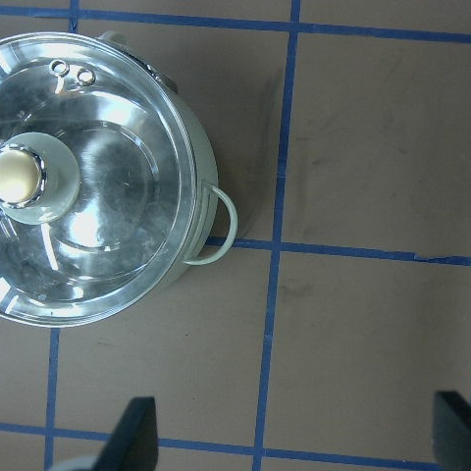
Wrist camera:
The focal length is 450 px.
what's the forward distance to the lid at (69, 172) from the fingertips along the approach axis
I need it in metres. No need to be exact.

0.19 metres.

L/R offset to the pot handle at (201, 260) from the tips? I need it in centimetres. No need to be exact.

Maybe 6 centimetres left.

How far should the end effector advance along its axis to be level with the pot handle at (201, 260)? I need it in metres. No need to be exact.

That'd be 0.23 metres.

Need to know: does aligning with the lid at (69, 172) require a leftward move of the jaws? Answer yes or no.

yes

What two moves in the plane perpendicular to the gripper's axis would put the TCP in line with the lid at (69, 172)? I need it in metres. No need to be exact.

Shift 0.15 metres left and 0.09 metres up.

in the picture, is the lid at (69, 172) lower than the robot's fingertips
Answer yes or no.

No.

